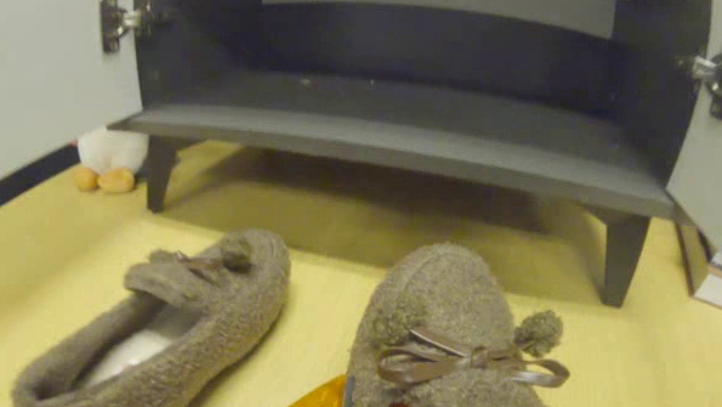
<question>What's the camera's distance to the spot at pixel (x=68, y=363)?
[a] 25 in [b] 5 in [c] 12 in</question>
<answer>b</answer>
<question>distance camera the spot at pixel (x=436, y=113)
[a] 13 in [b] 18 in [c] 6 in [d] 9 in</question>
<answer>a</answer>
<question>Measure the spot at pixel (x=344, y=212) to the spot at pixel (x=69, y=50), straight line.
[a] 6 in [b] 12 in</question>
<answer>b</answer>
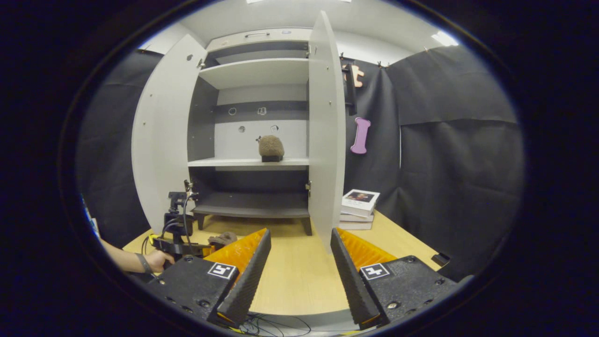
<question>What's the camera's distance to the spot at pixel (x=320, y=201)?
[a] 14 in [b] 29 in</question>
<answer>a</answer>
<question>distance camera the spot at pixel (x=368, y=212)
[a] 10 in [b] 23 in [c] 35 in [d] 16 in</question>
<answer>b</answer>
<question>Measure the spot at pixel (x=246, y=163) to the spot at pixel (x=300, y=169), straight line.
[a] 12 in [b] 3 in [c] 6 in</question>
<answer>a</answer>
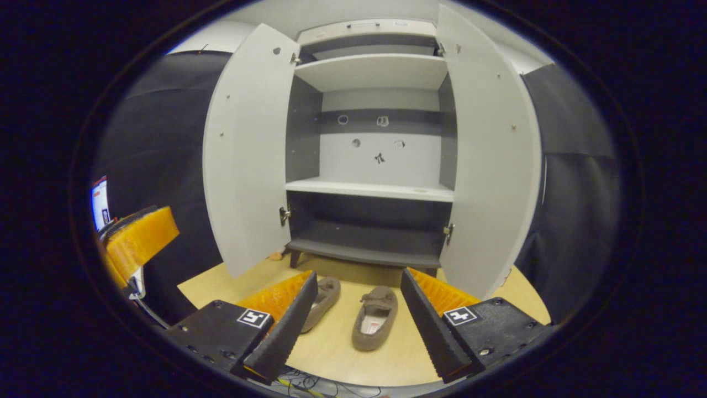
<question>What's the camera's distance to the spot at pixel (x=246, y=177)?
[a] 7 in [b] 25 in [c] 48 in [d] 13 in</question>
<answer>d</answer>
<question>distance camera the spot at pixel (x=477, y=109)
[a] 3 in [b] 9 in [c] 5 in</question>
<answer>b</answer>
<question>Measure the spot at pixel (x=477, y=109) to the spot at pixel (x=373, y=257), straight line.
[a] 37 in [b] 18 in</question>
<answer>b</answer>
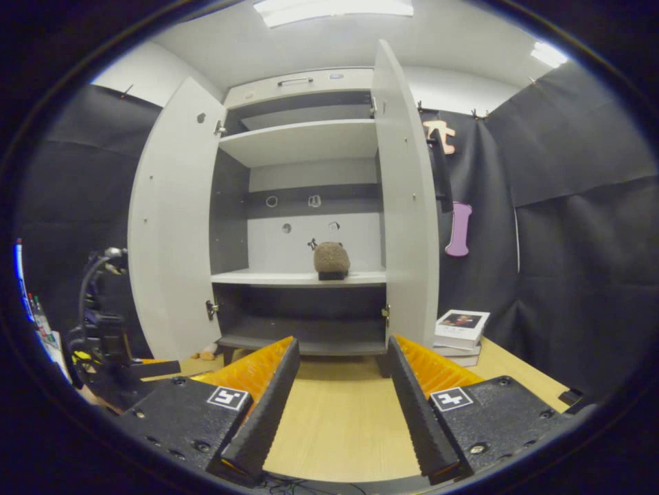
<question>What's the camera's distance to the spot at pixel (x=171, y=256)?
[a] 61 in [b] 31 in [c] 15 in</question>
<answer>c</answer>
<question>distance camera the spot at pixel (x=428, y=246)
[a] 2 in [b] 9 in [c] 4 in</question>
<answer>b</answer>
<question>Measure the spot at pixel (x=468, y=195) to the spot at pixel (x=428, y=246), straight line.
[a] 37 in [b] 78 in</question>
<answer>a</answer>
